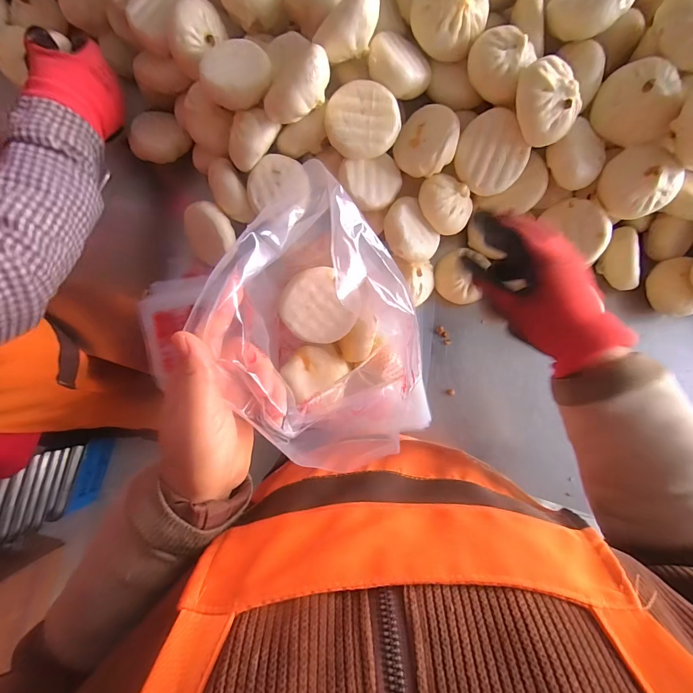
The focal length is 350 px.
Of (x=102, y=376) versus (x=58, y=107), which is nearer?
(x=58, y=107)

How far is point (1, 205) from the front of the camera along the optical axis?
11.90 inches

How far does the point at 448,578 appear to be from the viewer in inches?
6.38

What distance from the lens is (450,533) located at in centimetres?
18.4

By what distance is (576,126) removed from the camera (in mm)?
375

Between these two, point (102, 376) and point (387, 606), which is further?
point (102, 376)

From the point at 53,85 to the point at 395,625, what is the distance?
0.539m

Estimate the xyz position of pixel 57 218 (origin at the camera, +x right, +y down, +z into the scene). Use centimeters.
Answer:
(-27.5, -12.2, 33.5)

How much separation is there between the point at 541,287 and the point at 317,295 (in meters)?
0.190

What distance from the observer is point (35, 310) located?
322 millimetres

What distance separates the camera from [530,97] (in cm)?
33.9

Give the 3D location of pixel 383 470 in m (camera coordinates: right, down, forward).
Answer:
(0.026, 0.089, 0.250)

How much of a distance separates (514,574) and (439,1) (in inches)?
19.21

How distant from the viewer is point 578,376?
267mm

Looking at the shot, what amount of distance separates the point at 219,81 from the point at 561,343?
0.417 metres

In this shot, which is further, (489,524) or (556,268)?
(556,268)

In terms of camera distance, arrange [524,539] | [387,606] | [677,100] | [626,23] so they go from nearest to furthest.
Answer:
[387,606], [524,539], [677,100], [626,23]

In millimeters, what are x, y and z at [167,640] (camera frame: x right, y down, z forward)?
(-77, 127, 151)

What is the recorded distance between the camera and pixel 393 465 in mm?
259

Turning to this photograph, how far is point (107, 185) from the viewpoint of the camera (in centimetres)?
51.3

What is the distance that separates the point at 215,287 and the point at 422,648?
8.10 inches

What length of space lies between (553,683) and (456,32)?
20.08 inches

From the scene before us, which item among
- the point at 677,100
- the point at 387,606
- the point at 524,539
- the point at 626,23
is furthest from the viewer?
the point at 626,23
